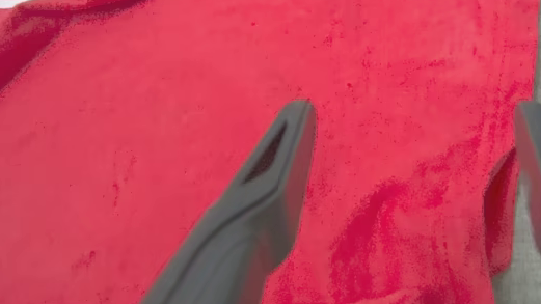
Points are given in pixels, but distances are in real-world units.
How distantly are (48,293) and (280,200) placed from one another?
0.19 metres

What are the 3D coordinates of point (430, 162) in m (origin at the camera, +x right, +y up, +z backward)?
(0.057, -0.004, -0.178)

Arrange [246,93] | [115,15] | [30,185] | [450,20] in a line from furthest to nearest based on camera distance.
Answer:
[115,15] > [30,185] > [246,93] > [450,20]

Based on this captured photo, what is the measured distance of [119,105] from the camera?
0.27 metres

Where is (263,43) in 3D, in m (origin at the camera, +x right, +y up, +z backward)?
(-0.003, 0.052, -0.246)

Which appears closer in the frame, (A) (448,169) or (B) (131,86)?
(A) (448,169)

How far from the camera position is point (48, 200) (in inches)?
10.34

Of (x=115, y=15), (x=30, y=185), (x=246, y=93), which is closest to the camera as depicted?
(x=246, y=93)

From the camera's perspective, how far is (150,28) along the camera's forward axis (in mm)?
289

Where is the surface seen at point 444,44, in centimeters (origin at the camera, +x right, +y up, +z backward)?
(7.1, 4.5, -19.9)

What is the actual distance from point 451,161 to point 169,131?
0.426 feet

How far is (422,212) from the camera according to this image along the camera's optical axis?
0.560 ft

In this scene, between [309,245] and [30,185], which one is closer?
[309,245]

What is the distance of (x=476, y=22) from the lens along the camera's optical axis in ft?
0.64

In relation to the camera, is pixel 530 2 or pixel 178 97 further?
pixel 178 97

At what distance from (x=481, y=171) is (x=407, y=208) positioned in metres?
0.03

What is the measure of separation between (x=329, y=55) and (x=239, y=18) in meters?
0.06

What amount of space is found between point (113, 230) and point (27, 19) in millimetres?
151

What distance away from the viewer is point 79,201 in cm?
25.3

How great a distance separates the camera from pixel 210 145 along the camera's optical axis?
232 mm

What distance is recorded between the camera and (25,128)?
11.57 inches

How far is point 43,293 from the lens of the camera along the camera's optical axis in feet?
0.80

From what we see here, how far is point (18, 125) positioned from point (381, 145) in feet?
0.65
